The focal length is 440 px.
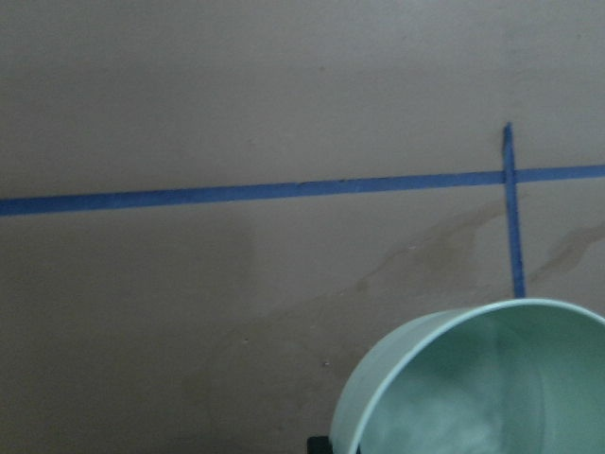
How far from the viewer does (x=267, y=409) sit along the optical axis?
0.935 feet

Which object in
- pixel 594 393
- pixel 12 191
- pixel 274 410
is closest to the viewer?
pixel 594 393

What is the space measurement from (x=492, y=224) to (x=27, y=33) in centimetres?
32.6

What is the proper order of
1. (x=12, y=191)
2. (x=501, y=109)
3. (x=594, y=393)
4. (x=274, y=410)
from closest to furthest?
1. (x=594, y=393)
2. (x=12, y=191)
3. (x=274, y=410)
4. (x=501, y=109)

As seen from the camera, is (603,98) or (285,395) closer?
(285,395)

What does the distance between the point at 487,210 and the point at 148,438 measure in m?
0.276

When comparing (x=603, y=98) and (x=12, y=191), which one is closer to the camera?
(x=12, y=191)

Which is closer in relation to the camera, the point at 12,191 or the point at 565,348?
the point at 565,348

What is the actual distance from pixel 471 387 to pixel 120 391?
19.8 centimetres

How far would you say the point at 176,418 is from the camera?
27.1cm

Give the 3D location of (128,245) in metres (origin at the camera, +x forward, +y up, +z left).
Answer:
(0.264, -0.009, 0.105)

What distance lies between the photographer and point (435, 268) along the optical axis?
12.40 inches

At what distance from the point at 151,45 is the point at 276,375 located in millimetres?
220

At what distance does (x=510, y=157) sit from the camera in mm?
329

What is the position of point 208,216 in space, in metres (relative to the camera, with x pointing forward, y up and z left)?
(0.275, 0.008, 0.059)

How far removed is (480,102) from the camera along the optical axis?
32.3 centimetres

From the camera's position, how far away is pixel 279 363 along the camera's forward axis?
0.287m

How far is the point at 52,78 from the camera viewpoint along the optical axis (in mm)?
252

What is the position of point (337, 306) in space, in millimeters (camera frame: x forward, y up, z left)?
(297, -52, -23)

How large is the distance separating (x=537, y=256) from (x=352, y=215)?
6.06 inches

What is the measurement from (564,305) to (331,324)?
0.151 m

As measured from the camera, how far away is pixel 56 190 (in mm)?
253

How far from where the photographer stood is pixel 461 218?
1.050 feet
